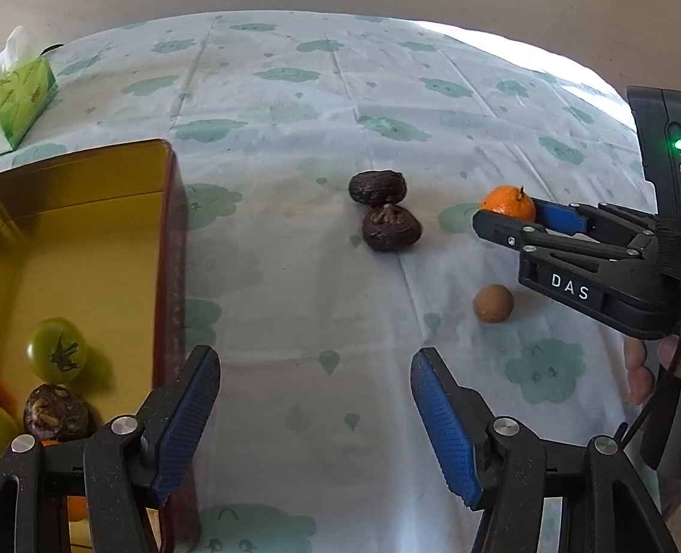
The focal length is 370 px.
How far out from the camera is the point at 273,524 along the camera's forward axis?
0.468 ft

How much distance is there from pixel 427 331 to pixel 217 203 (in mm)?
163

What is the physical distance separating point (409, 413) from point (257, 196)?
0.572 feet

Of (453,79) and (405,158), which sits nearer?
(405,158)

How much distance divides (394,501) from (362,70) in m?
0.417

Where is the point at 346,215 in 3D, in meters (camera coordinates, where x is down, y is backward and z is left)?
(-0.042, -0.251, -0.004)

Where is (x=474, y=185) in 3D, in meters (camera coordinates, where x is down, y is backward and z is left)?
(-0.074, -0.288, -0.113)

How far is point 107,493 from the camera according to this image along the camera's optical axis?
5.1 centimetres

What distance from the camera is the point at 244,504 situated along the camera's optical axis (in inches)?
5.75

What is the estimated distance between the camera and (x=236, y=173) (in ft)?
0.858

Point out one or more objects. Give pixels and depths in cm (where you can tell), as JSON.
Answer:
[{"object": "gold tin tray", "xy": [11, 234], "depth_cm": 20.2}, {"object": "green tomato", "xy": [56, 341], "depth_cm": 14.2}, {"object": "dark fruit", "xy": [56, 414], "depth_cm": 12.9}, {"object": "green tissue box", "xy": [5, 110]}]

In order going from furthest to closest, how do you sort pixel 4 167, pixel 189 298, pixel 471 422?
pixel 4 167, pixel 189 298, pixel 471 422

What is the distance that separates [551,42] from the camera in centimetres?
87.1

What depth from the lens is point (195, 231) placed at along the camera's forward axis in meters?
0.229

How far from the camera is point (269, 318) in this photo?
20.2 cm

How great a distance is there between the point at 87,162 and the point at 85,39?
474 millimetres

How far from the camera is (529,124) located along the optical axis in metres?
0.370

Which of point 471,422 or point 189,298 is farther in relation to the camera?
point 189,298
